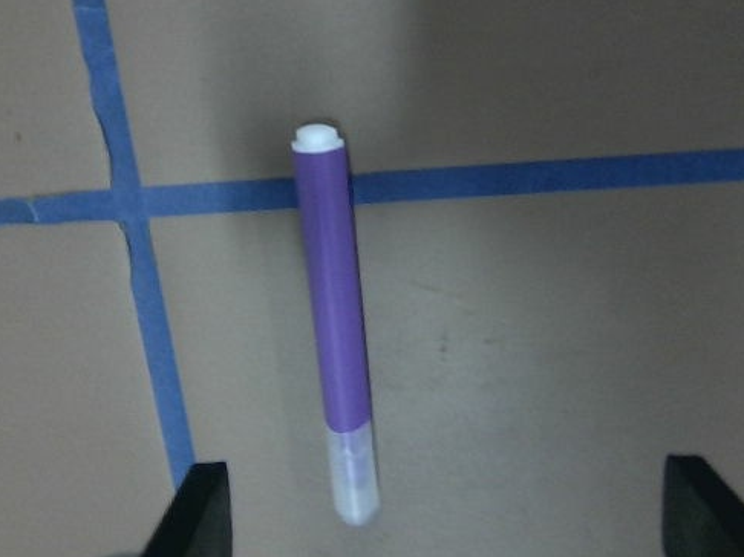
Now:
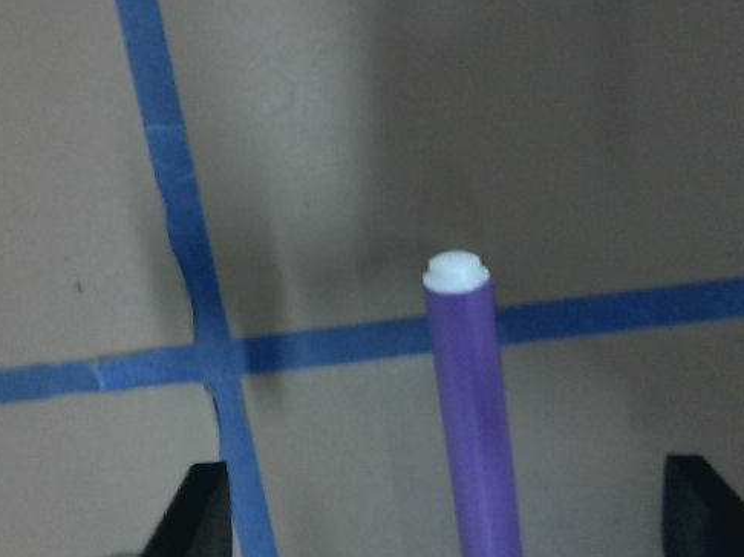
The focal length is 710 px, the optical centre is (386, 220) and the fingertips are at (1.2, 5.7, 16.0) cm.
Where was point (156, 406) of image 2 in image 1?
[80, 238]
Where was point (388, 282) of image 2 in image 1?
[268, 148]
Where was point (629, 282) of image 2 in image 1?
[457, 159]
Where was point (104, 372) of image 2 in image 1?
[38, 208]
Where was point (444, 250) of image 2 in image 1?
[311, 123]
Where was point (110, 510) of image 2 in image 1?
[42, 322]
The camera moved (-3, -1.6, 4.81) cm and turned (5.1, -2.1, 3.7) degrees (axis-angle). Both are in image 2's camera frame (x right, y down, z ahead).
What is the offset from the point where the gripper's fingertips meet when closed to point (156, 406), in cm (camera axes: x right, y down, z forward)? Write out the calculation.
In image 1: (80, 238)
Lens distortion: small
Without the rotation = (80, 238) rotated by (-5.1, 2.1, -3.7) degrees = (112, 320)
Parallax in y = 320 - 406 = -86 px
Pixels from centre = 320 - 220 = 100 px
Depth = (focal length · move down - pixels from centre · move ahead) / parallax = (710 · (-1.6) - 100 · 4.81) / (-86) = (-1136 - 481) / (-86) = -1617 / (-86) = 18.8 cm
Right of the camera = (x - centre x) · depth / focal length = (156 - 386) · 18.8 / 710 = -6.1 cm
Down from the camera = (y - centre y) · depth / focal length = (406 - 220) · 18.8 / 710 = 4.9 cm
From the fingertips = (right, down, depth) - fingertips = (-6.1, 4.9, 18.8) - (1.2, 5.7, 16.0) = (-7.3, -0.8, 2.8) cm
Is that point where the fingertips would close? no
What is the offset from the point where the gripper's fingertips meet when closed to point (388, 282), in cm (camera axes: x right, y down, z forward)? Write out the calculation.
In image 1: (268, 148)
Lens distortion: small
Without the rotation = (268, 148) rotated by (-5.1, 2.1, -3.7) degrees = (293, 218)
Parallax in x = 293 - 388 = -95 px
Pixels from centre = 293 - 386 = -93 px
Depth = (focal length · move right - pixels from centre · move ahead) / parallax = (710 · (-3) - (-93) · 4.81) / (-95) = (-2130 - (-447.33)) / (-95) = -1682.67 / (-95) = 17.7 cm
Right of the camera = (x - centre x) · depth / focal length = (388 - 386) · 17.7 / 710 = 0.0 cm
Down from the camera = (y - centre y) · depth / focal length = (282 - 220) · 17.7 / 710 = 1.5 cm
From the fingertips = (right, down, depth) - fingertips = (0.0, 1.5, 17.7) - (1.2, 5.7, 16.0) = (-1.2, -4.2, 1.7) cm
Is that point where the fingertips would close? no
